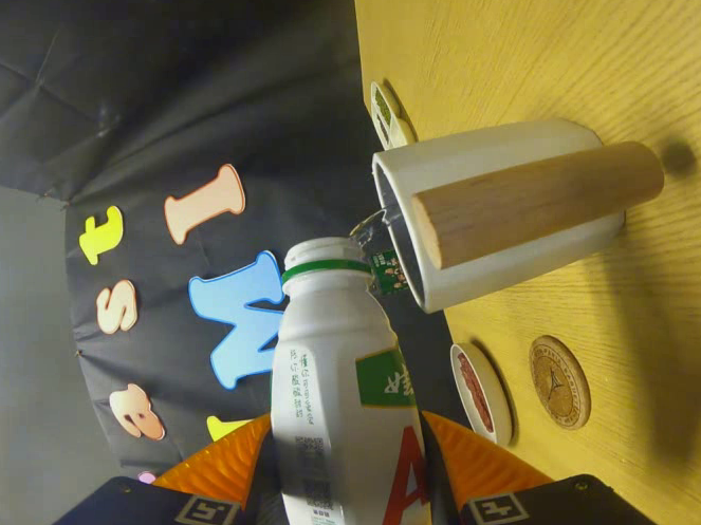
**Question:** So how far away from us is the brown round coaster at pixel column 560, row 381 in this picture?
**Answer:** Approximately 0.203 metres.

**Question:** Estimate how far the surface at column 191, row 314 lies from the bottle at pixel column 349, row 424 in the physical scene.
**Answer:** Approximately 0.880 metres.

**Question:** Which has more distance from the camera: the surface at column 165, row 171 or the bottle at pixel column 349, row 424?
**Answer:** The surface at column 165, row 171.

**Question:** whether the surface at column 515, row 139 is farther from the viewer than the surface at column 211, row 218
Write 1 for yes and 0 for no.
**Answer:** 0

**Question:** Which is further into the scene, the surface at column 508, row 58 or the surface at column 167, row 163?
**Answer:** The surface at column 167, row 163.

**Question:** quick q: the surface at column 191, row 314 under 0.5 metres from the cam? Write 1 for yes and 0 for no.
**Answer:** 0

